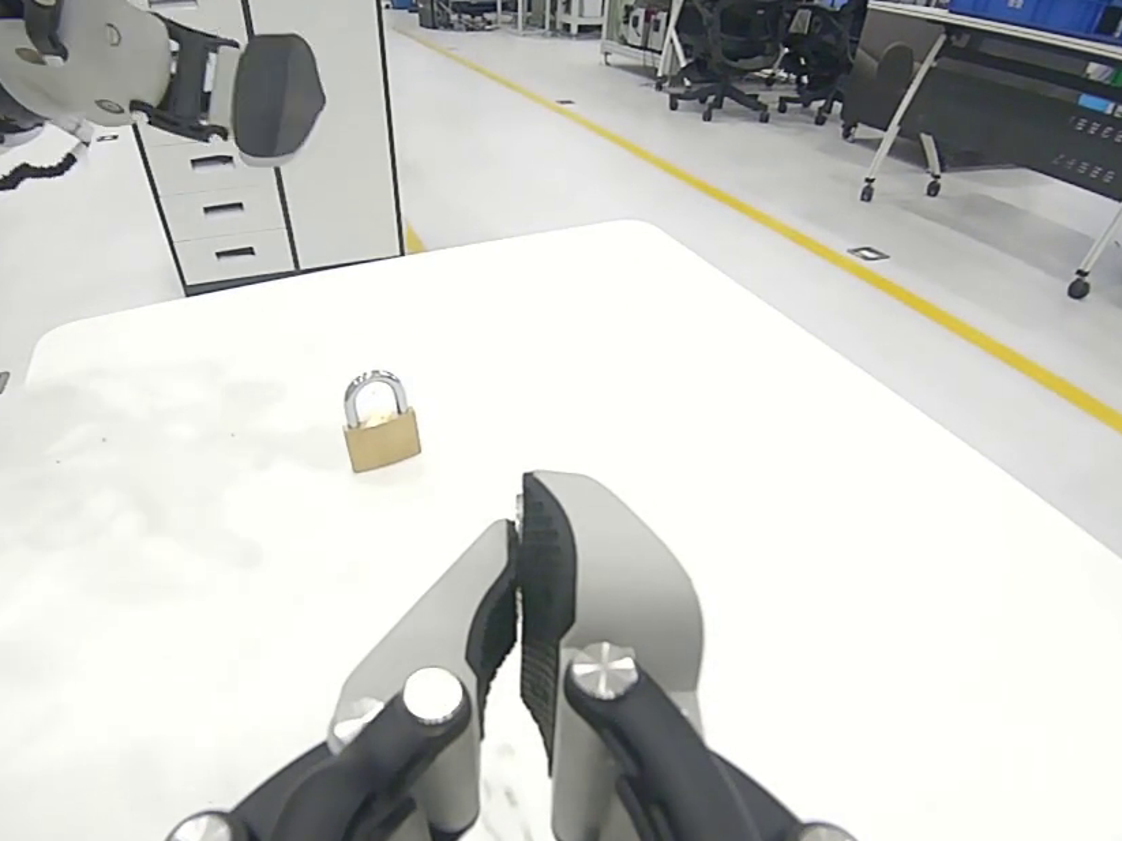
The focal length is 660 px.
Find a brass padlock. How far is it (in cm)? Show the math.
Position in the image: (378, 438)
Endpoints: (345, 425), (415, 412)
Size in pixels = √((415 − 345)² + (425 − 412)²) = 71 px
Actual size ≈ 4.3 cm
Depth = focal length × actual size ÷ size in pixels = 660 × 4.3 ÷ 71 = 40.0 cm
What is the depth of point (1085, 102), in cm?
215.9
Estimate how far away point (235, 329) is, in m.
0.56
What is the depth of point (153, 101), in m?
0.28
